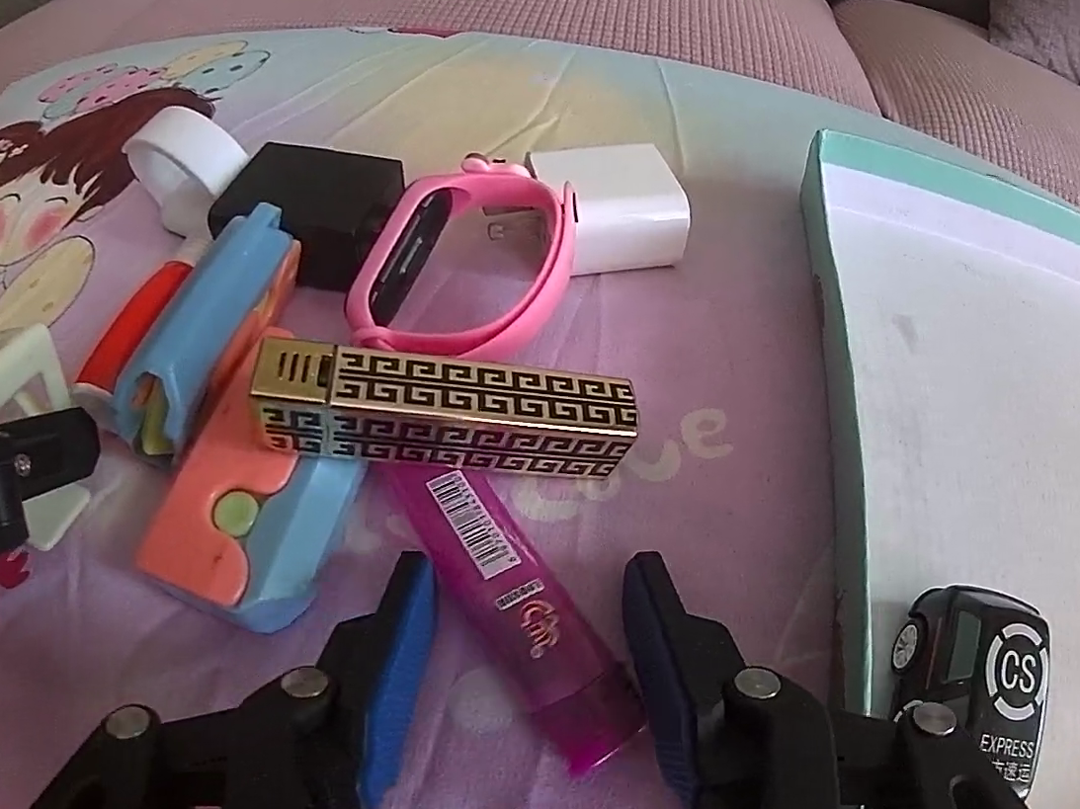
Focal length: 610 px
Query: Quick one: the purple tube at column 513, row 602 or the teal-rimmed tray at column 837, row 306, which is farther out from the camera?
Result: the teal-rimmed tray
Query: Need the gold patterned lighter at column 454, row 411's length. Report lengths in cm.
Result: around 7.8 cm
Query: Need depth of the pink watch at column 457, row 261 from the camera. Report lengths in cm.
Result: around 18.0 cm
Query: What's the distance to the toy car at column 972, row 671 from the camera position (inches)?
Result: around 3.2 in
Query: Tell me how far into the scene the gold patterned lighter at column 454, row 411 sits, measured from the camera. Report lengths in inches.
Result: around 4.6 in
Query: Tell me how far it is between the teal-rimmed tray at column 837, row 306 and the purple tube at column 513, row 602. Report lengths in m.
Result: around 0.106 m
